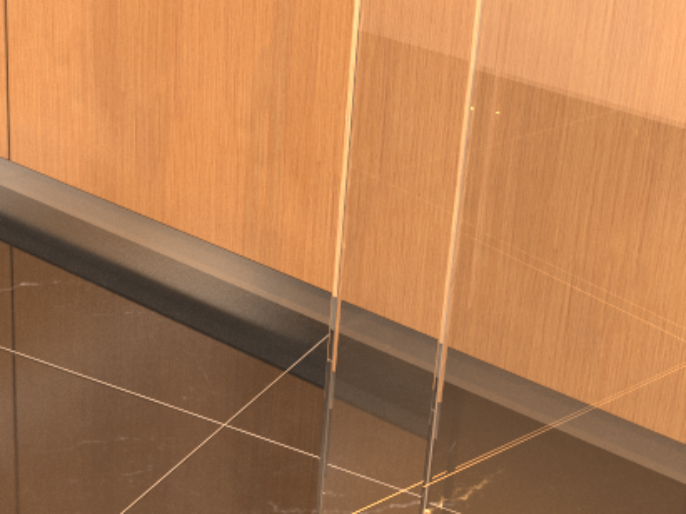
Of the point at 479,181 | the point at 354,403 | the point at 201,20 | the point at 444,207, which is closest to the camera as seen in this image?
the point at 479,181

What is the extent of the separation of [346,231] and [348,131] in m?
0.08

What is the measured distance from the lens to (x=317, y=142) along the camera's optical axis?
267cm

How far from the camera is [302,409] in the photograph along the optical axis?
8.44ft

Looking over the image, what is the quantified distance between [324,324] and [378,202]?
6.05 feet

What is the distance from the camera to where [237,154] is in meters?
2.80

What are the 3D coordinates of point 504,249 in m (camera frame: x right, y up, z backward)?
(0.10, 0.00, -0.94)

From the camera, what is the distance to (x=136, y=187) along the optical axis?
3002 millimetres

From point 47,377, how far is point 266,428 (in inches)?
16.2

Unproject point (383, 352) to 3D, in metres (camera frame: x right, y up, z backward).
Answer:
(0.03, -0.07, -1.07)

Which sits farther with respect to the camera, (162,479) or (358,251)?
(162,479)

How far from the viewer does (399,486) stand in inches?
43.3

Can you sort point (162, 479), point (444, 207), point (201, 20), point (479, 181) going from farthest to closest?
point (201, 20)
point (162, 479)
point (444, 207)
point (479, 181)

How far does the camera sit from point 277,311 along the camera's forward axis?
2901 millimetres

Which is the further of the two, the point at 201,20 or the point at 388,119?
the point at 201,20

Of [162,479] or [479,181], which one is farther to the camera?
[162,479]

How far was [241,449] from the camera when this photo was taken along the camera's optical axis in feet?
8.02

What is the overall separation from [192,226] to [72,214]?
43 centimetres

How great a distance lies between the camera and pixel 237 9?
106 inches

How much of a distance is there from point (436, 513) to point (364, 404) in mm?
101

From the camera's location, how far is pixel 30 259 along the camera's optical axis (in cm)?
303

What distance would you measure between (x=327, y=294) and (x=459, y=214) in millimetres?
1893

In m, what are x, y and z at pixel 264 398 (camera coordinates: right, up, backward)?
(-0.14, -0.25, -2.60)
